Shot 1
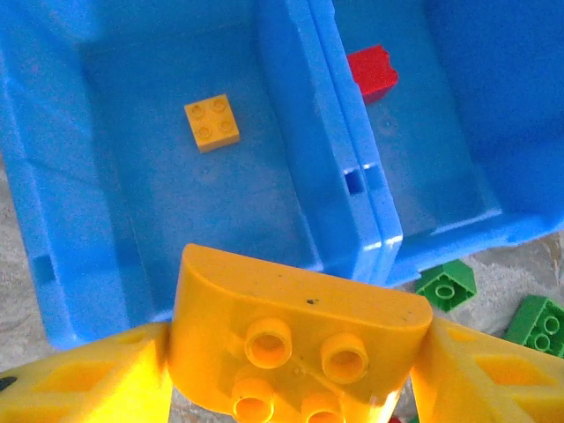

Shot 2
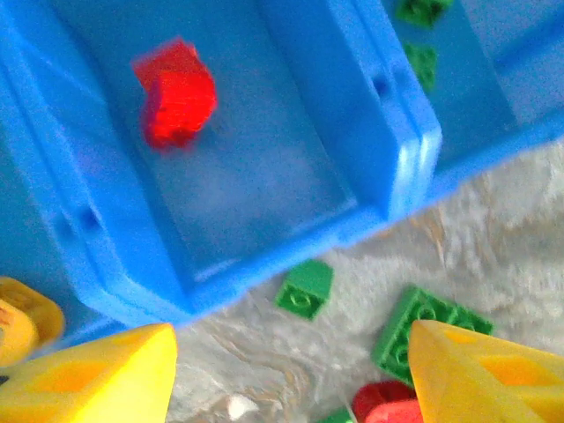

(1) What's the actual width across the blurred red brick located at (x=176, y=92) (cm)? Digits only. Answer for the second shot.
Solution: 4.7
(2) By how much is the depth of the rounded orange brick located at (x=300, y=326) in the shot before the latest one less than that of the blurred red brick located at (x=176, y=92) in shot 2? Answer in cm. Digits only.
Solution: 14.4
